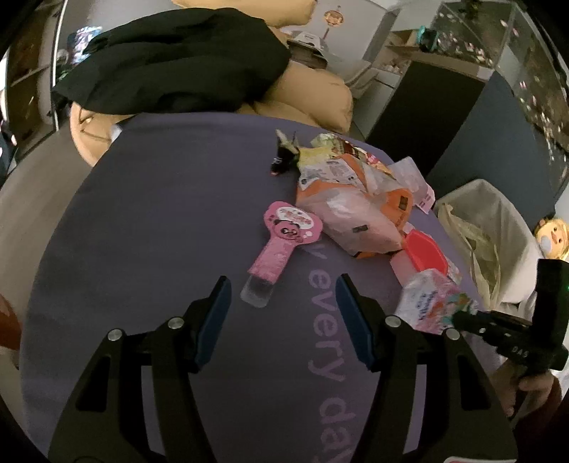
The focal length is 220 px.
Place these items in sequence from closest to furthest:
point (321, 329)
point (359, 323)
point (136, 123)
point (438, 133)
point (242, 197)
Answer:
point (359, 323) < point (321, 329) < point (242, 197) < point (136, 123) < point (438, 133)

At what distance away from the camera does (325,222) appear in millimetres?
199

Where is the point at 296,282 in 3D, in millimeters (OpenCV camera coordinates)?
(11, 43, 169)

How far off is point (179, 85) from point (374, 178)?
341mm

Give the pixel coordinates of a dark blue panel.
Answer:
(473, 135)

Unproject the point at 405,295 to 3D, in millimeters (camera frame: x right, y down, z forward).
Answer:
(100, 55, 152)

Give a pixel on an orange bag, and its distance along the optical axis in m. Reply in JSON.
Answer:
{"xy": [352, 210], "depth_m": 0.180}

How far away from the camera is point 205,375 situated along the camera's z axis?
103mm

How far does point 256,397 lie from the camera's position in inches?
3.98

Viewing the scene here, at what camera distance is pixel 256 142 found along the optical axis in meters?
0.302

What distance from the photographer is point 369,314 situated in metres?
0.080

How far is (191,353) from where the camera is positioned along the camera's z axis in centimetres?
6.2

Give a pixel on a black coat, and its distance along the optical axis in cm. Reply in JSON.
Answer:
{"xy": [171, 61], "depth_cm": 28.6}

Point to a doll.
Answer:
(553, 233)

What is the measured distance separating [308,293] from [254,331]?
2.11 inches

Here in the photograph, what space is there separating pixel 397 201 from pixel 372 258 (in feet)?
0.268

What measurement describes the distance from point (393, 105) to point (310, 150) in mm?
672

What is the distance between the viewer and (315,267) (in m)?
0.184

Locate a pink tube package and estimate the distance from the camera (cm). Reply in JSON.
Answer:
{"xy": [281, 242], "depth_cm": 16.9}

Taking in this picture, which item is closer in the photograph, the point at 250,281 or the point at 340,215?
the point at 250,281

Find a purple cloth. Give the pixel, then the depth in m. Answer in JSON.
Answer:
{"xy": [160, 221], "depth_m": 0.168}

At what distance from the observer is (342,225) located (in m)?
0.189
